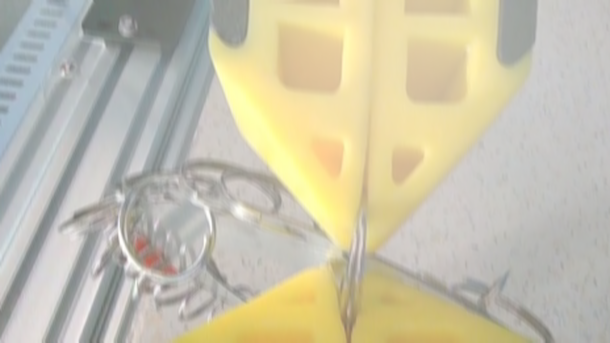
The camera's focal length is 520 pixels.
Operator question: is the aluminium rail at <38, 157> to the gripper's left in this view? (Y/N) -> Y.
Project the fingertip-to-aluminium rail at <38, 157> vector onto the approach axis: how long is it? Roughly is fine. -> 0.21 m.
